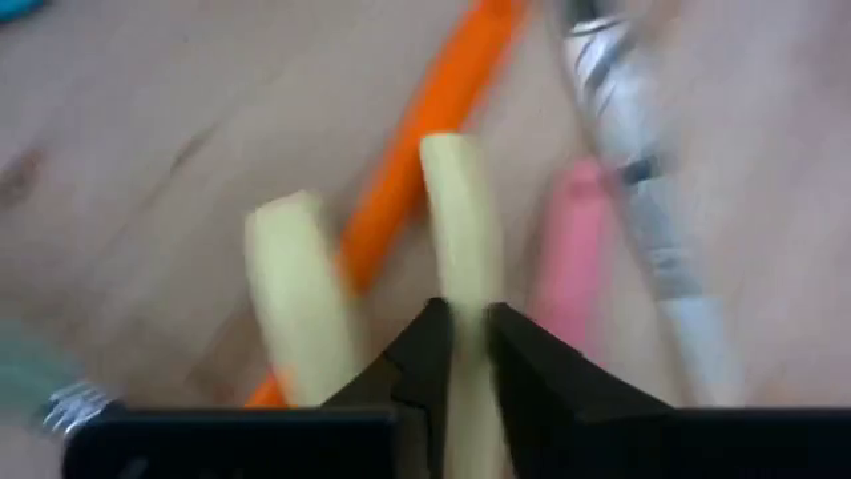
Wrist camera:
- If the pink handle at x=579, y=253 were nudged slightly leftward in the image, would it get farther sideways from the orange handle at x=444, y=93?
- No.
- If the photo were cut vertically halfway between the orange handle at x=444, y=93 and the pink handle at x=579, y=253, would the pink handle at x=579, y=253 be on the left or right piece?
- Right.
- If you crop this photo from the top edge downward, is the orange handle at x=444, y=93 the last of the two to be cut away, compared with the pink handle at x=579, y=253?
- No.
